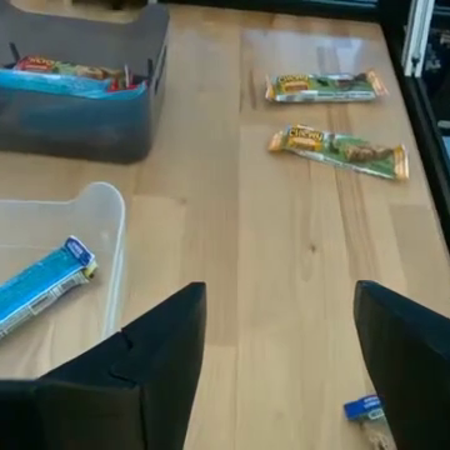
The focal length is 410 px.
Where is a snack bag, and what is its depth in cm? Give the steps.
Position in the image: (343, 150)
Opposite edges: (273, 137), (407, 164)
Span in the image = sqrt((407 - 273)**2 + (164 - 137)**2) = 137 px
Physical span ~ 13.5 cm
Distance = focal length * physical span / span in the image = 410 * 13.5 / 137 = 40.4 cm
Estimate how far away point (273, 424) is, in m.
0.277
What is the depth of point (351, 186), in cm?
39.4
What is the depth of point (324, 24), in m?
0.544
